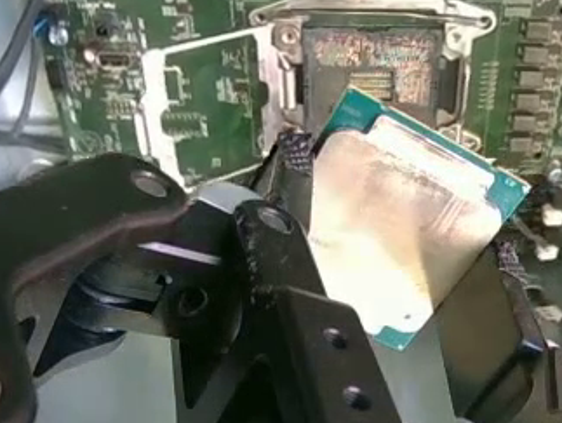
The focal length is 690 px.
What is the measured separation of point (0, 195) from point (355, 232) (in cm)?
7.7

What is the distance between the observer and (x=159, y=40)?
0.308 m

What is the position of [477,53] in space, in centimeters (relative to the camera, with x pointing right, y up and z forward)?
(8.4, 6.8, 29.5)

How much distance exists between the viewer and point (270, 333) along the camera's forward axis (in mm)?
87

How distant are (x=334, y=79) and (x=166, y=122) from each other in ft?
0.266

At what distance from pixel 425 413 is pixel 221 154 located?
152mm

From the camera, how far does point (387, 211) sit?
0.144 m

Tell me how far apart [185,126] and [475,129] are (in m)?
0.133

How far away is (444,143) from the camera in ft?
0.456

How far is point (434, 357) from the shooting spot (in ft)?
0.967

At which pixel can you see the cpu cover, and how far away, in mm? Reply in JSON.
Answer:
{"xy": [206, 98], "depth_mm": 319}

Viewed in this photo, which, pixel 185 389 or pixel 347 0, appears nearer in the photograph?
pixel 185 389

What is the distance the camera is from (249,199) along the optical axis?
12.5 cm

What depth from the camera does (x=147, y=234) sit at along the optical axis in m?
0.100

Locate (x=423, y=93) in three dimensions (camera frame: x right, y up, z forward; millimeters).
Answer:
(63, 52, 303)

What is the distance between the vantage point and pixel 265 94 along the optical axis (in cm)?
31.6

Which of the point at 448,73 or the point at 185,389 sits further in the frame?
the point at 448,73

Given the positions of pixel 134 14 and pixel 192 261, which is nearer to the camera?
pixel 192 261
